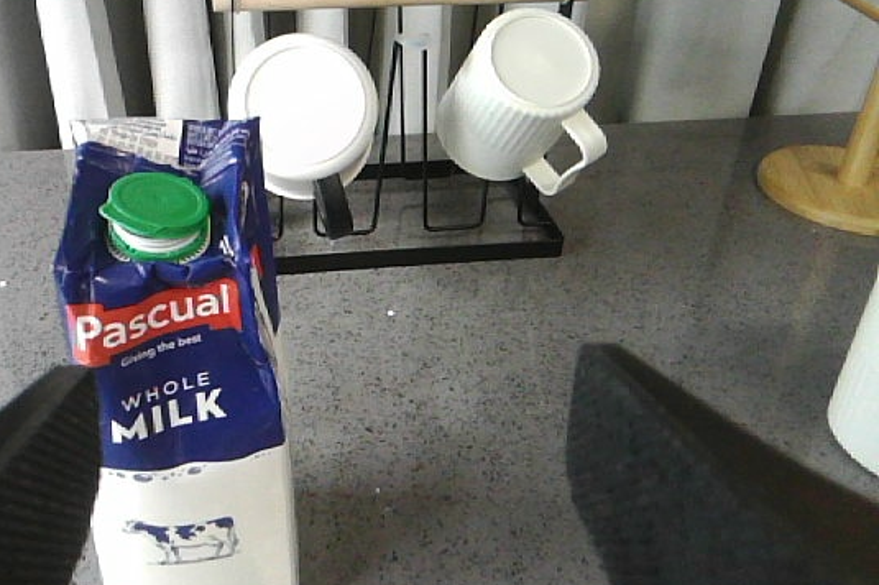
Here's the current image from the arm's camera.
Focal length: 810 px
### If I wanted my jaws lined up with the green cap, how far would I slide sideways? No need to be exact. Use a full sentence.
Relative to the jaws, the side-to-side position of the green cap is 56 mm to the left.

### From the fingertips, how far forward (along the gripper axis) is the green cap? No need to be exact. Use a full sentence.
Ignoring sideways offset, the green cap is ahead of the fingertips along the gripper's axis by 131 mm.

